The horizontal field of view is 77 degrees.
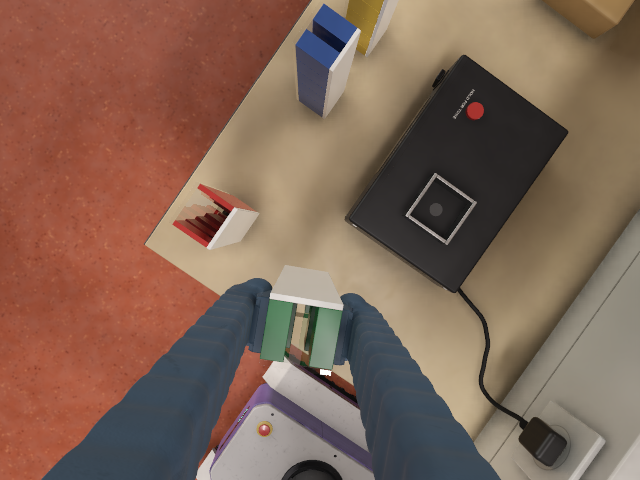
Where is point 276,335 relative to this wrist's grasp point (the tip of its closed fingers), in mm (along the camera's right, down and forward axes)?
(-13, 0, -49)

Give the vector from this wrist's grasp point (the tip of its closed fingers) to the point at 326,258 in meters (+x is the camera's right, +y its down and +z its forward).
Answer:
(0.023, -0.034, 0.249)

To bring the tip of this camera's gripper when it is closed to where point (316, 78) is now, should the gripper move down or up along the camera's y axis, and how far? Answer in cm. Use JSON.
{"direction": "up", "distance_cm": 22.5}

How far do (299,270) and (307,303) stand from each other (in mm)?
141

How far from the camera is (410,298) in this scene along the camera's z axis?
55.3 centimetres

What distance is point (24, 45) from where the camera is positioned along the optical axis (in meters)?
1.336

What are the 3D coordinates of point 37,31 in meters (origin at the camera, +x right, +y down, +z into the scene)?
(-0.942, -0.696, 1.335)

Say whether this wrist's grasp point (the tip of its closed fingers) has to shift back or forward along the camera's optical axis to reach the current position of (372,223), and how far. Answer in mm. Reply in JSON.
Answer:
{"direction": "forward", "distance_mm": 179}

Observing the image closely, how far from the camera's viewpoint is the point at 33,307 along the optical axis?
137.5 cm

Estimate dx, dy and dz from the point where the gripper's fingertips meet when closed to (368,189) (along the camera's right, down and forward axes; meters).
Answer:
(0.072, -0.119, 0.181)

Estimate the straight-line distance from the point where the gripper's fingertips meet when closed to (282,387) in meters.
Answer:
1.074

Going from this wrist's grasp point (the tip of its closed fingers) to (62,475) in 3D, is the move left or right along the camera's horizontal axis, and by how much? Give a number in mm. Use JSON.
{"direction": "left", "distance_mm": 34}

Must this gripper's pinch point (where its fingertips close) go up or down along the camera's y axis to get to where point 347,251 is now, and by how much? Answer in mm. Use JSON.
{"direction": "up", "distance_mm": 43}

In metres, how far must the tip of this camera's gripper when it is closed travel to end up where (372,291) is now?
0.268

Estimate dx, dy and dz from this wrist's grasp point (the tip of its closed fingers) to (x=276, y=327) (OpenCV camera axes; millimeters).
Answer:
(-13, -5, -49)

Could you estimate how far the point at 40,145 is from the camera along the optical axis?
1.352 metres

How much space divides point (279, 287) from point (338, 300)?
4.2 cm

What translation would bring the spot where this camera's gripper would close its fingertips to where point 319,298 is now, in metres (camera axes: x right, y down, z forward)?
(0.013, -0.022, -0.042)

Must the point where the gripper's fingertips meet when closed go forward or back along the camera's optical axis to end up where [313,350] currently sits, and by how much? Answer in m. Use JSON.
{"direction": "back", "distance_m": 0.048}

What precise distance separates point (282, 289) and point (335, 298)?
3.6 cm
